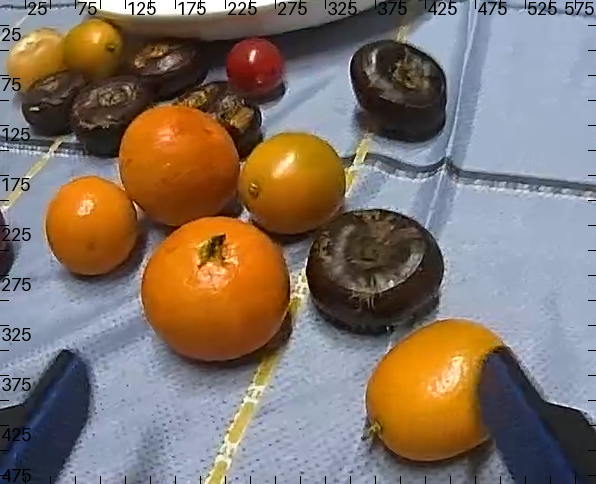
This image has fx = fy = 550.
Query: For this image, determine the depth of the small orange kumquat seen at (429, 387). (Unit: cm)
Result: Roughly 12.6 centimetres from the viewpoint.
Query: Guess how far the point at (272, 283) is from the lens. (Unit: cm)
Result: Roughly 15.5 centimetres.
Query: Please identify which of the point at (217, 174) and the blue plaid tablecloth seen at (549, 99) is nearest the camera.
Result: The point at (217, 174) is closest.
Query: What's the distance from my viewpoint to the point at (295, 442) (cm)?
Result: 14.9 centimetres, roughly.
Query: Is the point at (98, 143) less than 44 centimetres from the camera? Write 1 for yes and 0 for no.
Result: 1
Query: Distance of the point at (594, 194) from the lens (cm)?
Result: Its depth is about 19.6 centimetres.
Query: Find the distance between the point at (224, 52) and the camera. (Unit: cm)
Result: Maybe 28.8 centimetres.
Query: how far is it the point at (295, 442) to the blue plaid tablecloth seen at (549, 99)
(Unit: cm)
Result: Straight line: 19.5 centimetres.
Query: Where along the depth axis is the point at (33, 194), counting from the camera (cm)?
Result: 23.6 centimetres or so.
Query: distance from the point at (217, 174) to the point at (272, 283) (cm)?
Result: They're about 5.4 centimetres apart.
